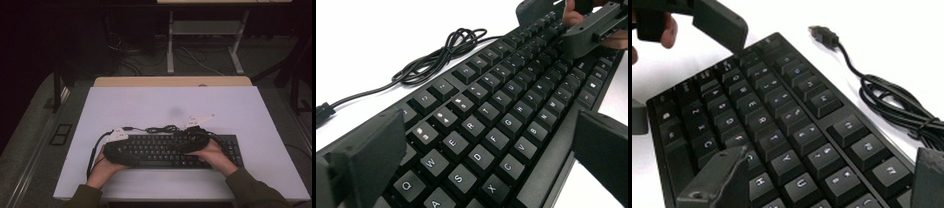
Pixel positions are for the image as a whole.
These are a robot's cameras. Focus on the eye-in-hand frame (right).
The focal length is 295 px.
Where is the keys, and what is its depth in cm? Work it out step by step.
Location: (788, 161)
Edges: (774, 174), (799, 159)
Span in pixels = √((799 - 774)² + (174 - 159)²) = 29 px
Physical span ≈ 1.5 cm
Distance from the camera = focal length × physical span / span in pixels = 295 × 1.5 / 29 = 15.3 cm
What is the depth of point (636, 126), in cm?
14.1
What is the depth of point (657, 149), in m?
0.20
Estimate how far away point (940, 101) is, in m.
0.19
